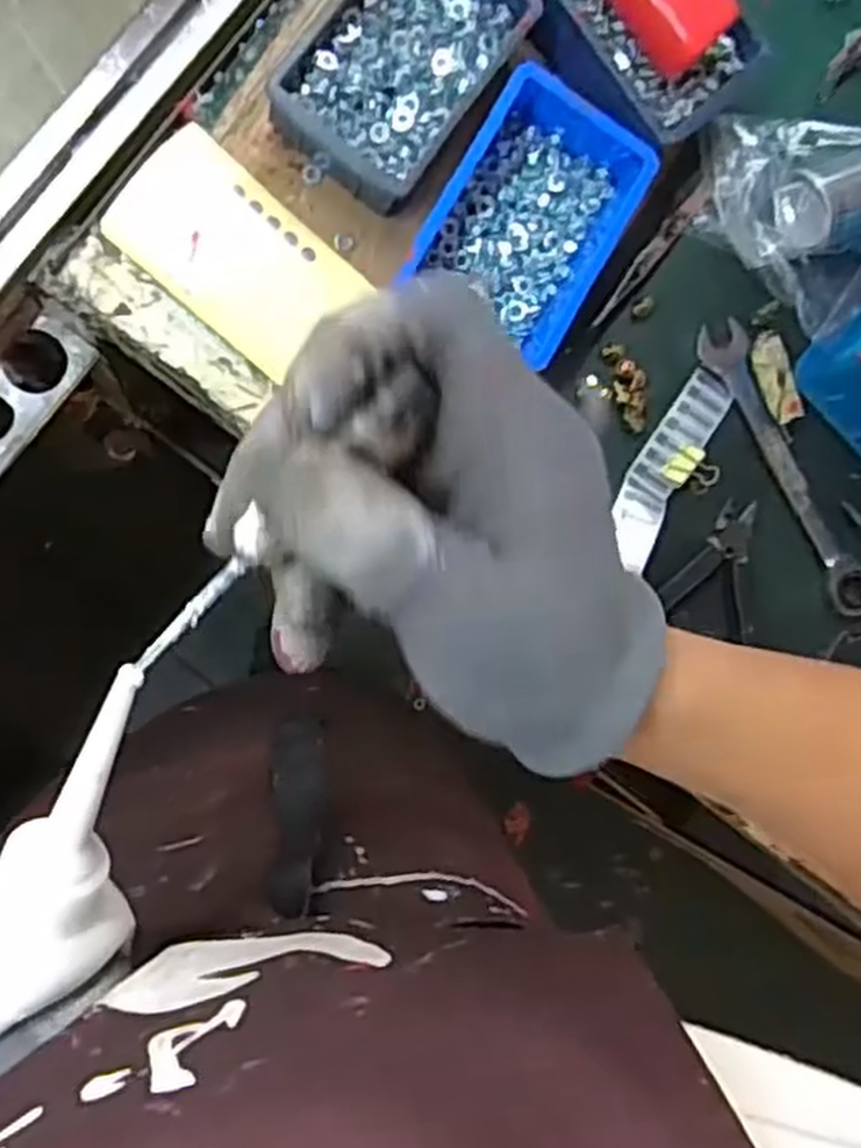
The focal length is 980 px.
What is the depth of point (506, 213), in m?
0.535
